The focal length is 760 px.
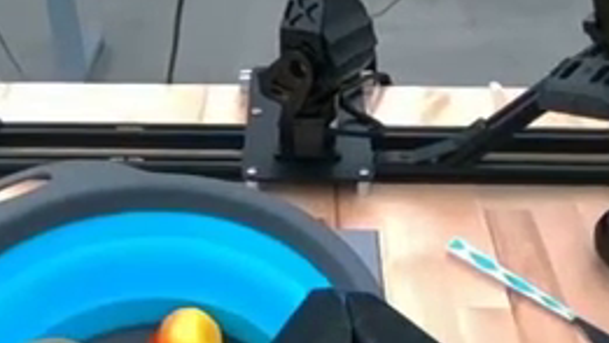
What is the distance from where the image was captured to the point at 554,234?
0.688 m

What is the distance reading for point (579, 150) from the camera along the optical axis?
2.550 feet

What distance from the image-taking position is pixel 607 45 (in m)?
0.505

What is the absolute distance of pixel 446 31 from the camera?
287.4 centimetres

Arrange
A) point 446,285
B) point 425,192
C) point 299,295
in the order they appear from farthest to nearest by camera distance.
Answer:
point 425,192 > point 446,285 > point 299,295

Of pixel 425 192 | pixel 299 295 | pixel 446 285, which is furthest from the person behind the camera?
pixel 425 192

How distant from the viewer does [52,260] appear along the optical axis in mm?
343

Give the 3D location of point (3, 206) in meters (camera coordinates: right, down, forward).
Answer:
(-0.134, 0.016, 0.331)

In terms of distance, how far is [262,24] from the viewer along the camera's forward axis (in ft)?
9.379

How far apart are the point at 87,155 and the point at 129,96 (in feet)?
0.405

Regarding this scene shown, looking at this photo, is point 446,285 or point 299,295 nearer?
point 299,295

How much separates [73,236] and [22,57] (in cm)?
248.3

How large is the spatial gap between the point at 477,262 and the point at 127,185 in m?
0.386

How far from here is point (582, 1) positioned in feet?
10.197

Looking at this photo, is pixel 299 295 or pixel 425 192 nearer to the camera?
pixel 299 295

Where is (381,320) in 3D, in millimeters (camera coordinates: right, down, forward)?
(9, 19, 93)

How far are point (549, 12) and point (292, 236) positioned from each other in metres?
2.919

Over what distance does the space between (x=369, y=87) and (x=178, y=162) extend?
0.800ft

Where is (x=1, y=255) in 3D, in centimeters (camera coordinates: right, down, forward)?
(-13.5, 3.7, 32.8)

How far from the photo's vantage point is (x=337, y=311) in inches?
3.82

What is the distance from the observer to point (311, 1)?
2.136 ft

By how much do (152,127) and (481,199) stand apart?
340 mm
